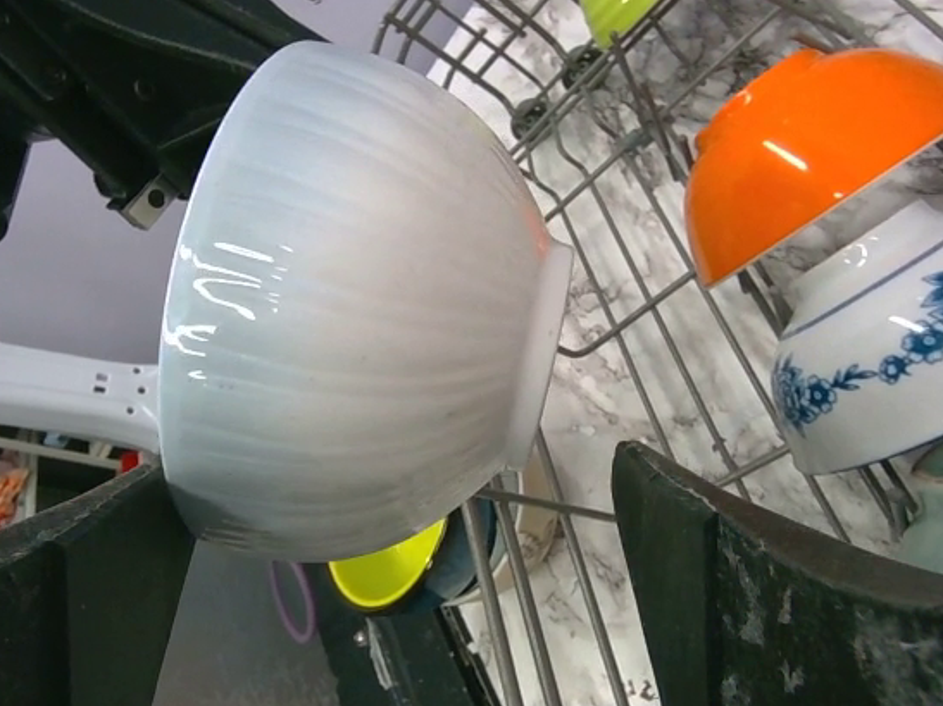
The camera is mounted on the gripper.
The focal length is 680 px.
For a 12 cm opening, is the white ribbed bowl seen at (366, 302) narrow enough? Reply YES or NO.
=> YES
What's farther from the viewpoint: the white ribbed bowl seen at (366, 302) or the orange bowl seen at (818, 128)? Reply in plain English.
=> The orange bowl sits farther back.
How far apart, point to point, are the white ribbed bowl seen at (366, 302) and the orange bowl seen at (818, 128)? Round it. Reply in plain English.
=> Around 20 cm.
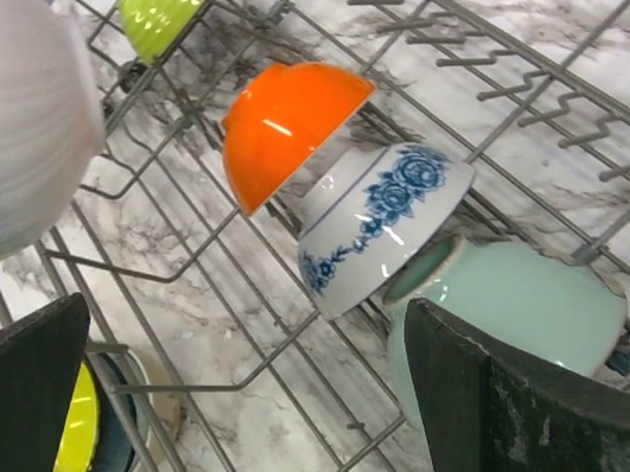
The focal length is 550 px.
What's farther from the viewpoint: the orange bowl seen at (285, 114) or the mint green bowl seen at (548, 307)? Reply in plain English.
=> The orange bowl sits farther back.
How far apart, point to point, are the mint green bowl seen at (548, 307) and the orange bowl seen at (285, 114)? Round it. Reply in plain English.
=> Around 17 cm.
